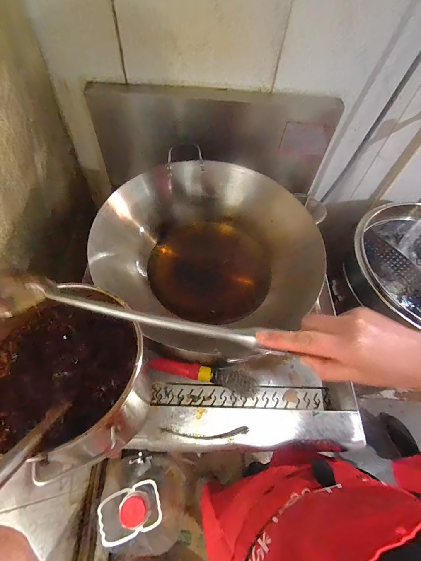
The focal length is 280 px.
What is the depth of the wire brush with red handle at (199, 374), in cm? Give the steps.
Endpoints: (151, 359), (257, 391)
True size ≈ 26.8 cm
Size in the image = sqrt((257 - 151)^2 + (391 - 359)^2) = 111 px
Distance = focal length * true size / size in the image = 280 * 26.8 / 111 = 67.6 cm
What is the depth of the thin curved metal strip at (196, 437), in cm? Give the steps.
Endpoints: (160, 432), (249, 430)
True size ≈ 18.6 cm
Size in the image = sqrt((249 - 160)^2 + (432 - 430)^2) = 89 px
Distance = focal length * true size / size in the image = 280 * 18.6 / 89 = 58.5 cm
